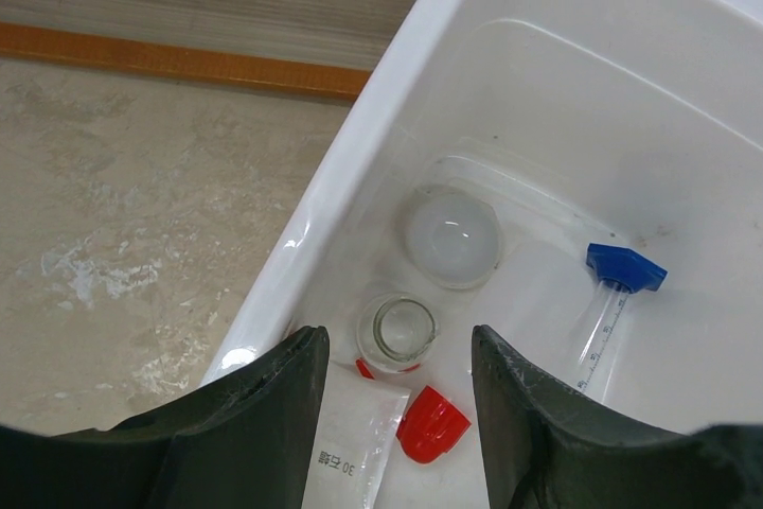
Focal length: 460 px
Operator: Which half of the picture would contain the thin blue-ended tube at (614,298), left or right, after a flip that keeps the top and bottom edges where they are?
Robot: left
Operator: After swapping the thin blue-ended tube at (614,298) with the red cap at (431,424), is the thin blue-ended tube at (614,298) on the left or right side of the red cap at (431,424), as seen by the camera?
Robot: left
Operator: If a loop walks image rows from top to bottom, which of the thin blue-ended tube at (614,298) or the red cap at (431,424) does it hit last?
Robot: the red cap
